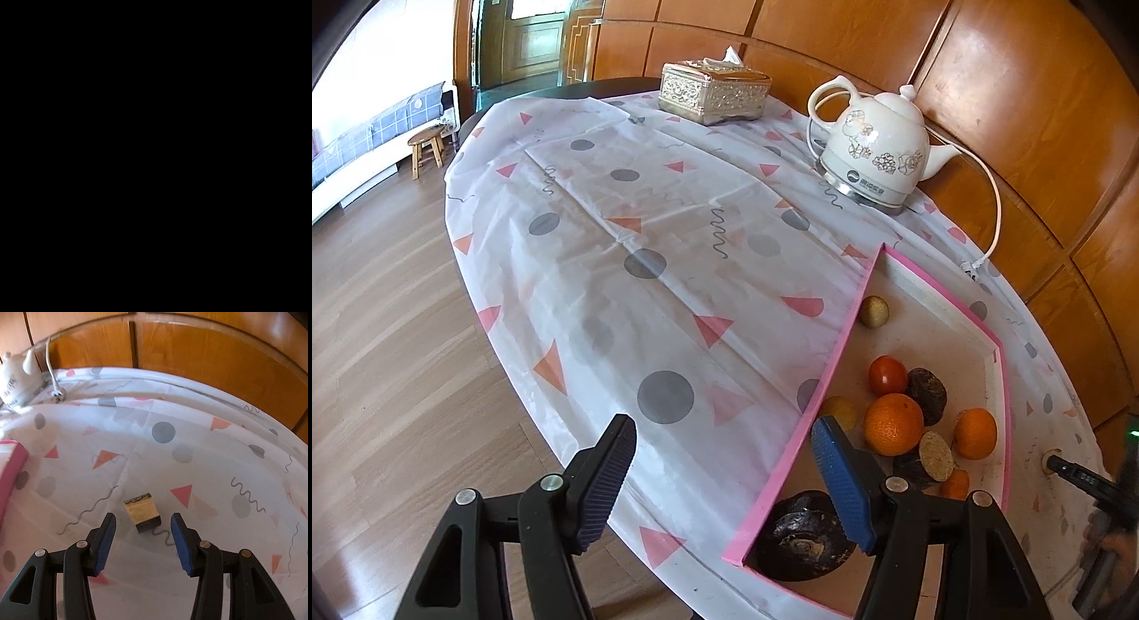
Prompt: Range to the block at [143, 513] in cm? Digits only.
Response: 11.7

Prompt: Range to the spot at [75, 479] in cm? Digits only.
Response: 15.7

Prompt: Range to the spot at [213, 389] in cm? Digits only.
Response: 23.6

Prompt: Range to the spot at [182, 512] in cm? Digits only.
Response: 14.7

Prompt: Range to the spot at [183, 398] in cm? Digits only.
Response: 22.5

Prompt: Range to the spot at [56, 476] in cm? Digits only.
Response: 15.7

